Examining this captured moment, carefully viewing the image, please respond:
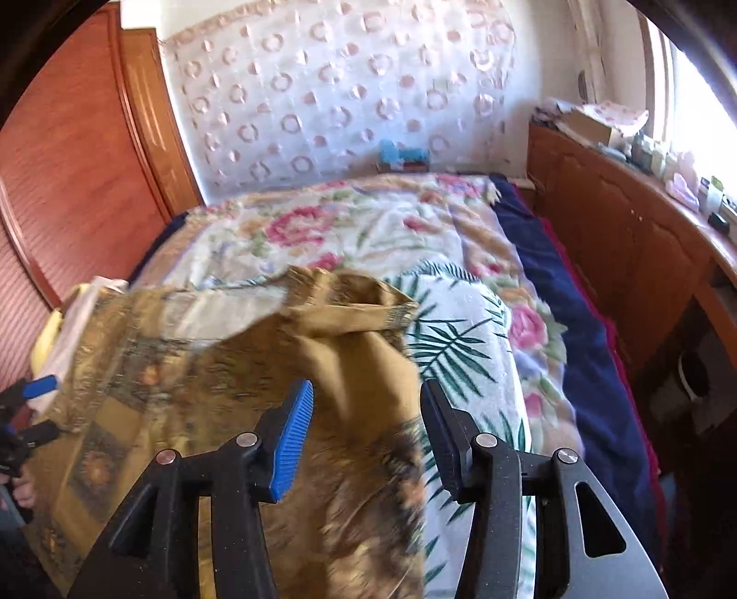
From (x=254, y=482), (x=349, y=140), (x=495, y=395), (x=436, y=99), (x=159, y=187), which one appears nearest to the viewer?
(x=254, y=482)

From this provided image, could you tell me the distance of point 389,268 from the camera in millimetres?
672

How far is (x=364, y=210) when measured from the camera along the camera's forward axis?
0.91 m

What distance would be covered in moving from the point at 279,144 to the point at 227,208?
790mm

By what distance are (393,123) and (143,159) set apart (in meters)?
1.35

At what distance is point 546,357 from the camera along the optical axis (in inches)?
17.99

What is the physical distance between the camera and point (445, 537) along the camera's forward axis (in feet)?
0.38

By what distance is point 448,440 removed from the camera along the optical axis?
0.08 m

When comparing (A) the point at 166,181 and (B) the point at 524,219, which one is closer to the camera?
(B) the point at 524,219

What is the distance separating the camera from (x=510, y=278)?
2.009ft

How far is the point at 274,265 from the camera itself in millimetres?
727

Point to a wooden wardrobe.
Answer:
(69, 161)

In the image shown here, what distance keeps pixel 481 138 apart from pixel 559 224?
0.69 m

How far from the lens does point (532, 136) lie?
1288 mm

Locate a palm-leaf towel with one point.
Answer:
(465, 349)

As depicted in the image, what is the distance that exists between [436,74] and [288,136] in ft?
3.18

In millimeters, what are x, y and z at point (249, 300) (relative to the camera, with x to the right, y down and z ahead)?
(-119, -17, 277)

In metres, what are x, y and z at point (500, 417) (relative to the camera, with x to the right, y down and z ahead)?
(0.084, 0.062, 0.159)

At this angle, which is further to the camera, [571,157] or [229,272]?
[571,157]
